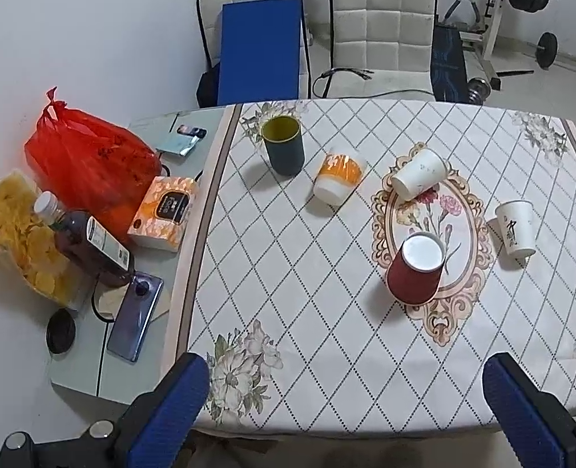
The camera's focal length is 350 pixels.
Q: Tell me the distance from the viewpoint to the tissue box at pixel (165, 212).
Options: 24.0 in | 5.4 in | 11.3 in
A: 24.0 in
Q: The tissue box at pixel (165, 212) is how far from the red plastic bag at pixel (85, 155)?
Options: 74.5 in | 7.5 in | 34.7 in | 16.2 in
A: 7.5 in
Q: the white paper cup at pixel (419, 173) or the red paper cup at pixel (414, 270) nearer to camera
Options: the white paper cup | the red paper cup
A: the red paper cup
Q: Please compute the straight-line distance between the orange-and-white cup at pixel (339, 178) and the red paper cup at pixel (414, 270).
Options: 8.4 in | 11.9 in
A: 8.4 in
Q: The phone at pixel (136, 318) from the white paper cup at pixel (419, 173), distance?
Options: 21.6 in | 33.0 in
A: 21.6 in
